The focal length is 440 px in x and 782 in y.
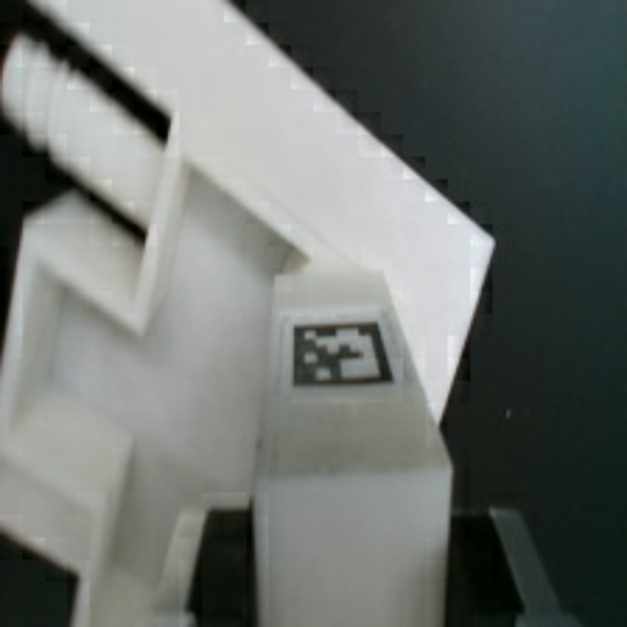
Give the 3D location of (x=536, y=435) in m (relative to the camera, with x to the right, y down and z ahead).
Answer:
(0.086, 0.028, 0.175)

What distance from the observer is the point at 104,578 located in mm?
165

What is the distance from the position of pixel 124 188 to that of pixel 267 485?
91 millimetres

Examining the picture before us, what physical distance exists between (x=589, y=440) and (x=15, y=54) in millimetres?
214

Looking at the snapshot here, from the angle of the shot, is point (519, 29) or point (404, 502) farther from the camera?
point (519, 29)

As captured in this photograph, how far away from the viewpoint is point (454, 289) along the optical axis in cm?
13.3

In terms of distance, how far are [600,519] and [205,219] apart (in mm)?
171

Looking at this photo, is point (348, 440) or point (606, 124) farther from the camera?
point (606, 124)

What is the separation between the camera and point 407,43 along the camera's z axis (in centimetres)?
15.0

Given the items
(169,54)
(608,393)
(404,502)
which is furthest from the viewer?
(608,393)

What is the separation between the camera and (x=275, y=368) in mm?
86

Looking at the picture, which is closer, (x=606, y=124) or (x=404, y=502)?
(x=404, y=502)

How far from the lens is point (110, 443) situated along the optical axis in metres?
0.154

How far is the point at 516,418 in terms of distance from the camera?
17.3 cm

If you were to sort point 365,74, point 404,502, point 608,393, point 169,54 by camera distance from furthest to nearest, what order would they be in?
point 608,393 > point 365,74 > point 169,54 > point 404,502

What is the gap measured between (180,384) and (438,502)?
11.4 cm

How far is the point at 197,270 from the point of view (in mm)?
156

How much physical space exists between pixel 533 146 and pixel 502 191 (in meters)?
0.013

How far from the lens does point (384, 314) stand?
0.099m

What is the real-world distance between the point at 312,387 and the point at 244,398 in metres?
0.087

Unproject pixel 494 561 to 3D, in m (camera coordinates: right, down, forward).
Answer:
(0.030, 0.024, 0.075)

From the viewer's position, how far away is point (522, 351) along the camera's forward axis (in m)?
0.169

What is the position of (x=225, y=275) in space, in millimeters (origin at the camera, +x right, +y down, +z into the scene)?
(-33, -6, 157)
